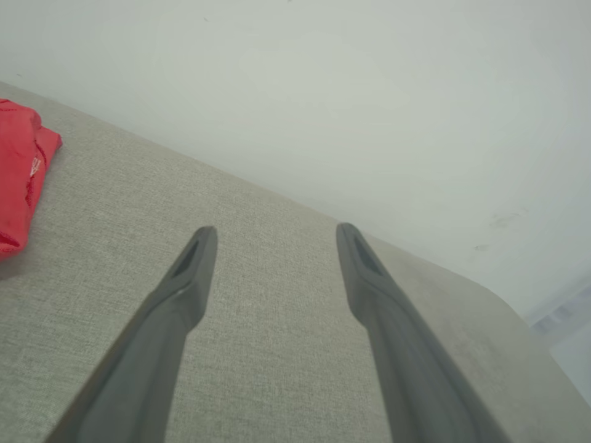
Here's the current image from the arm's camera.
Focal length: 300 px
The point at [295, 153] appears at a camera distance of 25in.
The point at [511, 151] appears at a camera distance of 27in.
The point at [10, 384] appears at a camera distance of 6in.
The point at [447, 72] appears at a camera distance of 22in.
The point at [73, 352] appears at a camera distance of 7in.
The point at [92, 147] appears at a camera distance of 13in.
